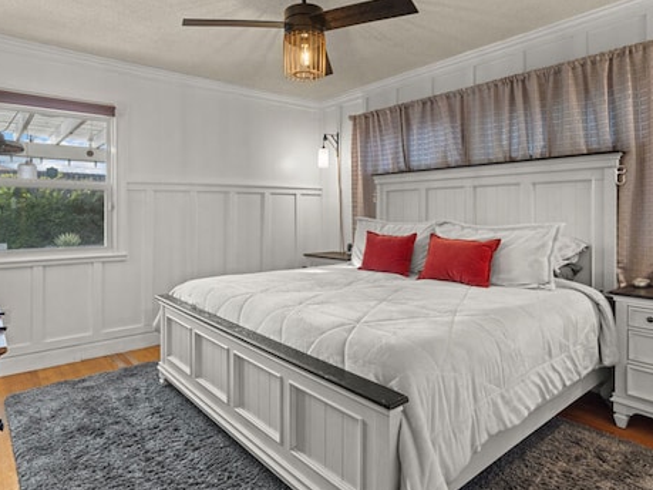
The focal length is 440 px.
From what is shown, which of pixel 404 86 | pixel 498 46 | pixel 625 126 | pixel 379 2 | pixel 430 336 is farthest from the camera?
pixel 404 86

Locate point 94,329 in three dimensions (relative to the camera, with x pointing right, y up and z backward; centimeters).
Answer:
(-203, -74, -387)

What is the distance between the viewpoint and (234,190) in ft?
15.4

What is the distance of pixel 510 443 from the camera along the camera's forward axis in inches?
79.7

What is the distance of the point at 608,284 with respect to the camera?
2945mm

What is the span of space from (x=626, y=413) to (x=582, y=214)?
129cm

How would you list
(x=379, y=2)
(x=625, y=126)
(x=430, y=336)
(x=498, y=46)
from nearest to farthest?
(x=430, y=336) → (x=379, y=2) → (x=625, y=126) → (x=498, y=46)

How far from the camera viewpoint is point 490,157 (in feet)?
12.0

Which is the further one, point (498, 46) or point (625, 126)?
point (498, 46)

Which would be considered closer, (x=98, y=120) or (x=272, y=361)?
(x=272, y=361)

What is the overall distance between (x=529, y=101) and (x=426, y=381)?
2684 mm

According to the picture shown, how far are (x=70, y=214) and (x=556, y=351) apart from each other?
3.81 metres

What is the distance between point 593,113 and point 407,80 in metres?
1.83

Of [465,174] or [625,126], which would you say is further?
[465,174]

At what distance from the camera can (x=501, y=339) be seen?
1.90m

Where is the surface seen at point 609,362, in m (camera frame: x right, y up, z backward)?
(1.63, -0.67, -2.57)

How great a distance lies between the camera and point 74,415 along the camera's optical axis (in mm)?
2712

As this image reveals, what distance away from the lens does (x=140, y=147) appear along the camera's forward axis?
404 centimetres

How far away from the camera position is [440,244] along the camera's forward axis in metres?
3.14

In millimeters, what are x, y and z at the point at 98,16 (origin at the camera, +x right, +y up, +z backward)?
(-1567, 1574, -2987)

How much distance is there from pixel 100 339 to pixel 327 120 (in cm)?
342

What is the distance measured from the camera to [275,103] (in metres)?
4.97

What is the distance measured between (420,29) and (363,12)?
1.35 m
